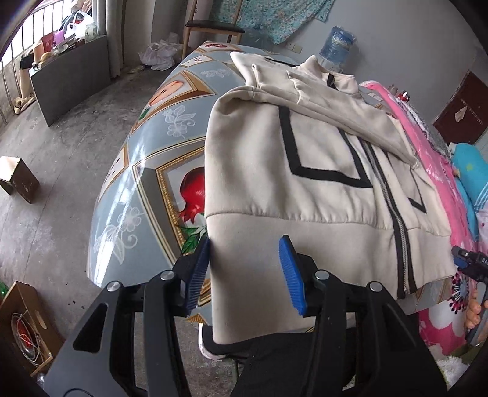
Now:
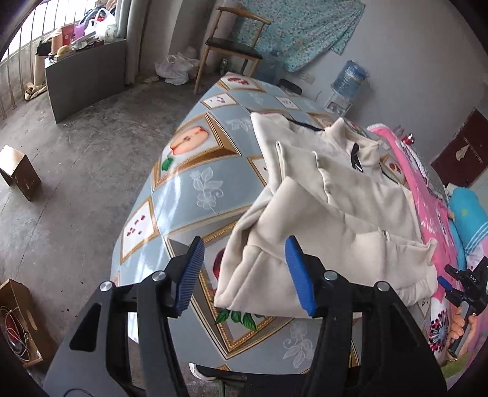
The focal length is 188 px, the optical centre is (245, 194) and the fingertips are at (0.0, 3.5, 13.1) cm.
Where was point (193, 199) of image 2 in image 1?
[164, 130]
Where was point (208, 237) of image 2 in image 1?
[177, 159]
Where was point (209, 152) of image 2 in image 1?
[182, 95]
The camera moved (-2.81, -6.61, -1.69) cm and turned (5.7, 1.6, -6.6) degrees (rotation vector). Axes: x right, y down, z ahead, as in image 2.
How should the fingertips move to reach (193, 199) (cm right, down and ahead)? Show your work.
In image 1: (164, 130)
Lens distortion: too large to triangulate
Depth ≈ 20.2 cm
Right of the camera = (x - centre x) × depth / focal length = (193 - 245) × 20.2 / 188 = -5.6 cm
Down from the camera = (y - centre y) × depth / focal length = (199 - 194) × 20.2 / 188 = 0.5 cm
From the fingertips = (right, down, depth) - fingertips = (-5.6, 0.5, 20.2) - (0.0, 3.5, 13.1) = (-5.6, -3.0, 7.1) cm
Between the fingers? no
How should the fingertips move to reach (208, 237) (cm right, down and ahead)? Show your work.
In image 1: (177, 159)
Lens distortion: small
With the camera's turn undone = (177, 159) rotated by (-5.7, -1.6, 6.6) degrees = (176, 170)
Disparity in y = 170 - 237 = -67 px
Pixels from centre = 170 - 194 = -24 px
Depth = (focal length × move down - pixels from centre × move ahead) / disparity = (188 × (-6.61) - (-24) × (-1.69)) / (-67) = (-1242.68 - 40.56) / (-67) = -1283.24 / (-67) = 19.2 cm
Right of the camera = (x - centre x) × depth / focal length = (208 - 245) × 19.2 / 188 = -3.8 cm
Down from the camera = (y - centre y) × depth / focal length = (237 - 194) × 19.2 / 188 = 4.4 cm
From the fingertips = (right, down, depth) - fingertips = (-3.8, 4.4, 19.2) - (0.0, 3.5, 13.1) = (-3.8, 0.9, 6.1) cm
Between the fingers? no
